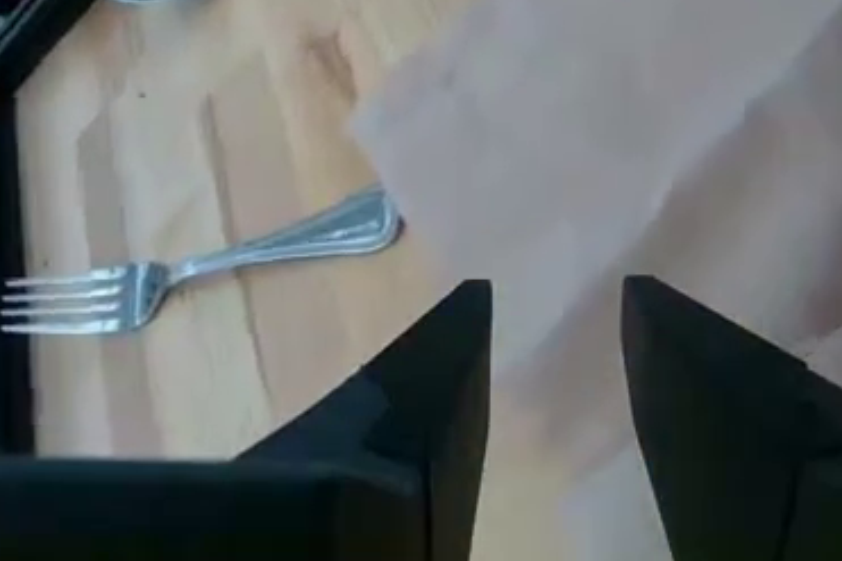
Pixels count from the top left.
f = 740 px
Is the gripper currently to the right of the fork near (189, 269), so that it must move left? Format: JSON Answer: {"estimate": true}
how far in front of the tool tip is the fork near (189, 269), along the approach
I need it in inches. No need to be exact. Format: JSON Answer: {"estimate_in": 6}
